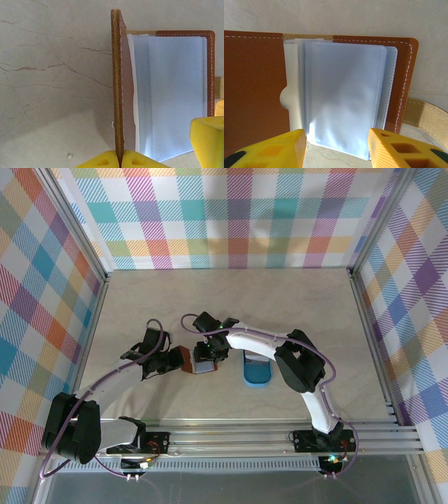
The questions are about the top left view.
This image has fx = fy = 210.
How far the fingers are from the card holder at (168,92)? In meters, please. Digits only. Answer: 0.090
